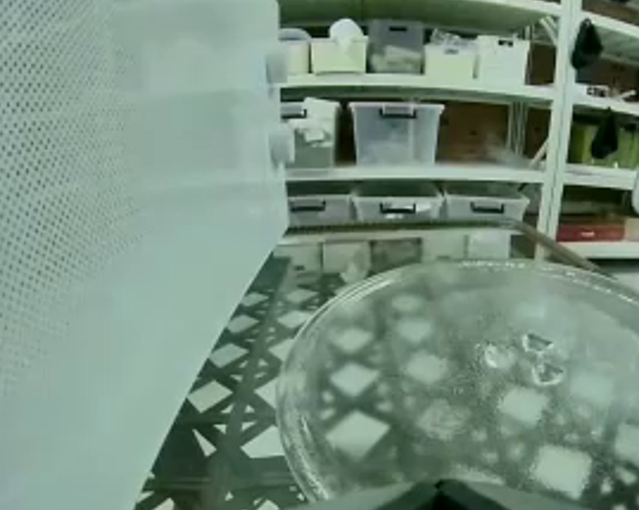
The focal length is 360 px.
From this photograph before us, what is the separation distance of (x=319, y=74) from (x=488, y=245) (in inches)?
55.90

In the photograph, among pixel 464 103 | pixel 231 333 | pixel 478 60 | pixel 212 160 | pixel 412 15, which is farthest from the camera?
pixel 464 103

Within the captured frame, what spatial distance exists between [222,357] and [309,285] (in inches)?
4.57

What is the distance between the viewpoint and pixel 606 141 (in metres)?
1.400

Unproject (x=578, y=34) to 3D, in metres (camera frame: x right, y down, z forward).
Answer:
(1.104, -1.107, 1.292)

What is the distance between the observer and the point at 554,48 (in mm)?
1776

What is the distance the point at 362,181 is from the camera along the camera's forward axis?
1.815 metres

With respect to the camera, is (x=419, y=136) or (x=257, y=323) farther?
(x=419, y=136)

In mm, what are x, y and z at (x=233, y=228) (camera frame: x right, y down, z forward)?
(-57, -18, 251)

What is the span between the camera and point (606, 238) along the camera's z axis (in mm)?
1746

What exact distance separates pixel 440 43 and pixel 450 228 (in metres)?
1.412

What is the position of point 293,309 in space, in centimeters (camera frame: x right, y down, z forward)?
(-2.2, 4.3, 29.4)

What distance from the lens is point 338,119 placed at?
66.39 inches

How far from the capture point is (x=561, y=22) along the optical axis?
130.8cm

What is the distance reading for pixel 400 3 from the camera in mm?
1557

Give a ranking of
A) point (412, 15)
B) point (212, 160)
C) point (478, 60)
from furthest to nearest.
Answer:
point (412, 15) > point (478, 60) > point (212, 160)

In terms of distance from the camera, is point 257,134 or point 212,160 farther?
point 257,134

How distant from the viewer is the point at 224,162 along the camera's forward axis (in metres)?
0.238

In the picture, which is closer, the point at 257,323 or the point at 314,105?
the point at 257,323

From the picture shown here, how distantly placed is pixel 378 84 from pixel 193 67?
1535 mm

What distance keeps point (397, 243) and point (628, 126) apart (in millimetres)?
2196

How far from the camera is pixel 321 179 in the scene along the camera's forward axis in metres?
1.692

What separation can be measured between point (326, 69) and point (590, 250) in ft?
5.622
